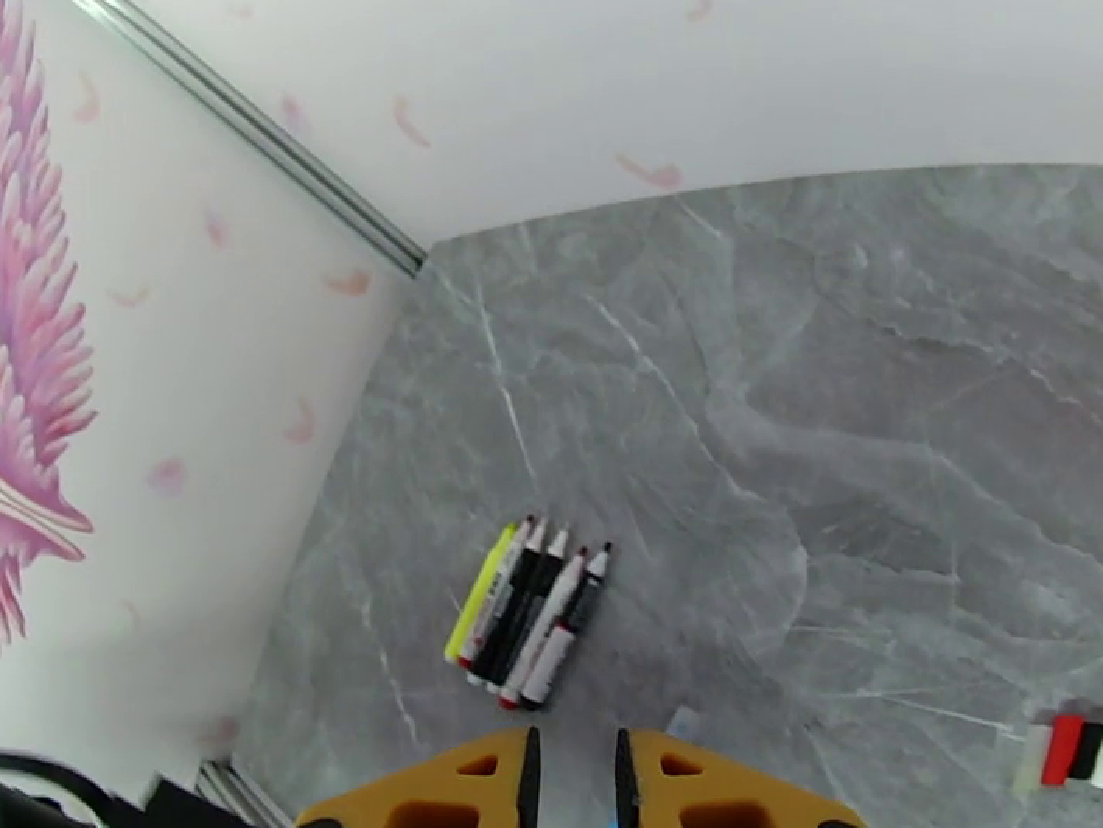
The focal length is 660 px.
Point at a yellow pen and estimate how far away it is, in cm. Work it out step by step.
Location: (478, 592)
Opposite edges: (448, 660), (509, 523)
Span in the image = √((509 − 448)² + (660 − 523)²) = 150 px
True span ≈ 11.9 cm
Distance = focal length × true span ÷ span in the image = 660 × 11.9 ÷ 150 = 52.4 cm
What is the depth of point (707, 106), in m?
0.489
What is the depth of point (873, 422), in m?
0.392
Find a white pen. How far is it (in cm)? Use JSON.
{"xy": [565, 585], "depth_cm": 45.7}
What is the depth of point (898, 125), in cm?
42.4
